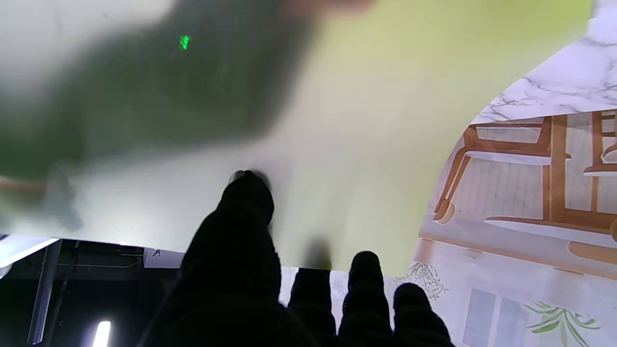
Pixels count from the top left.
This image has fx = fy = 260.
distance from the surface at <557, 262> to the surface at <100, 303> (m):
5.335
the surface at <43, 279> to the surface at <65, 305> dist (m):
4.185
depth reading for the surface at <43, 279> (m):
0.884
the surface at <558, 193> distance from viewpoint (m):
0.425
closer to viewer the surface at <42, 320> vs the surface at <100, 303>:
surface at <42, 320>
larger camera distance the surface at <557, 262> or the surface at <65, 305>:
surface at <65, 305>
the surface at <598, 74> camera depth (m):
0.218
